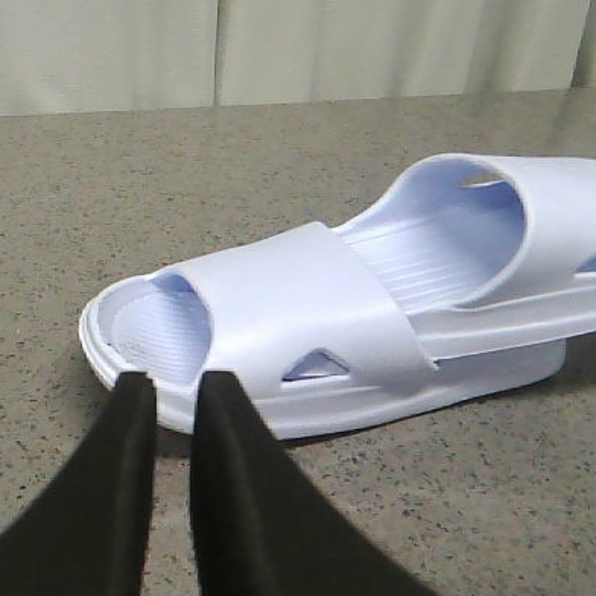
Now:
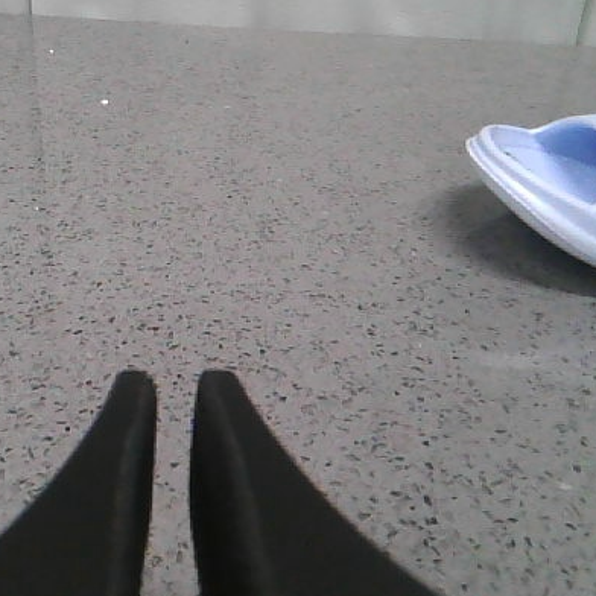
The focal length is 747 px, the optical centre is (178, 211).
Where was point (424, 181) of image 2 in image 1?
[62, 330]
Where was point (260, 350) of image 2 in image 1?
out of view
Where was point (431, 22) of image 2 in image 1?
[81, 97]
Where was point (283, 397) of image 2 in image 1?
out of view
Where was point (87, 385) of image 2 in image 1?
out of view
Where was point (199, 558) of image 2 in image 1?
on the gripper
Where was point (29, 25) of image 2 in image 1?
out of view
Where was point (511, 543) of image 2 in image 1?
out of view
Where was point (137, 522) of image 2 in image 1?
on the gripper
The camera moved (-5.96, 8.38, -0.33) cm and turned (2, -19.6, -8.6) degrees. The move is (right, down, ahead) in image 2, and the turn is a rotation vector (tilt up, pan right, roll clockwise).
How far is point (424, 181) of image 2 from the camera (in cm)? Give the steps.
Match in image 1: (62, 330)
Lens distortion: small
Corrected for the turn = (62, 330) rotated by (-2, 19.6, 8.6) degrees = (300, 358)
Parallax in y = 358 − 181 = 177 px
Pixels from centre = 358 − 211 = 147 px
Depth = (focal length × move down − pixels from centre × move ahead) ÷ parallax = (747 × 8.38 − 147 × (-0.33)) ÷ 177 = (6259.86 − (-48.51)) ÷ 177 = 6308.37 ÷ 177 = 35.6 cm
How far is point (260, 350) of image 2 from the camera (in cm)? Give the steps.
Match in image 1: out of view, so can't triangulate
Estimated depth ≈ 24.2 cm
